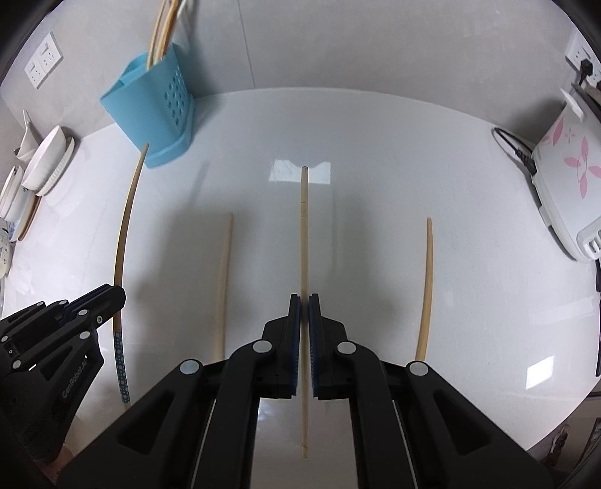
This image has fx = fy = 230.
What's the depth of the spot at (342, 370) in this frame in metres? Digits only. 0.072
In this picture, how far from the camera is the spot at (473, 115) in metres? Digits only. 0.286
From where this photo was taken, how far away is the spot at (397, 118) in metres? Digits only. 0.278
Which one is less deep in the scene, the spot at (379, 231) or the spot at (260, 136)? spot at (379, 231)
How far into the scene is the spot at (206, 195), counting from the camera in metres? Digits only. 0.236
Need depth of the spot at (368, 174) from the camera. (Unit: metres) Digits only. 0.240
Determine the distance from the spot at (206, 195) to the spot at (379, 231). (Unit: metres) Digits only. 0.187
